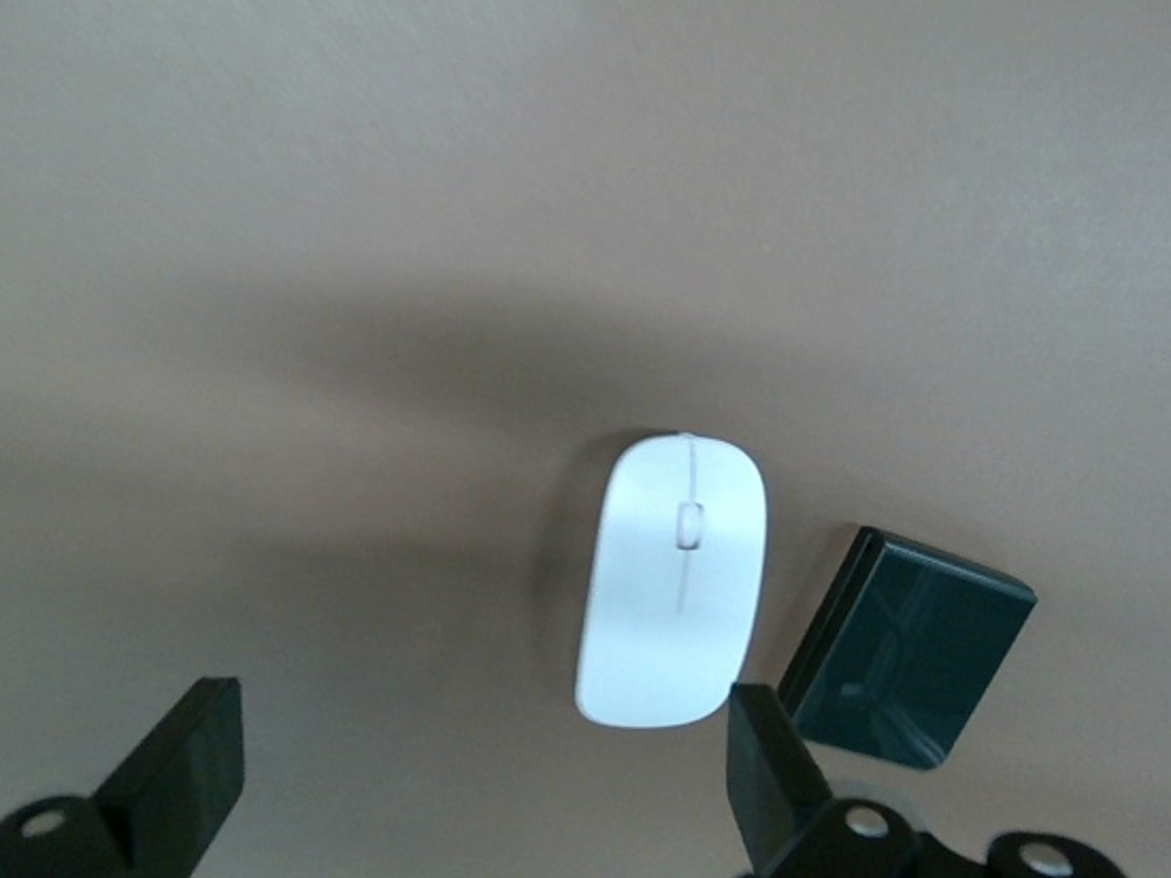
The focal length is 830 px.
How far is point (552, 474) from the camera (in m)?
0.28
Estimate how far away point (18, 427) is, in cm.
25.2
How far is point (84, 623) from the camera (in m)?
0.27
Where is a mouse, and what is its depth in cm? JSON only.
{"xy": [675, 576], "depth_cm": 26.6}
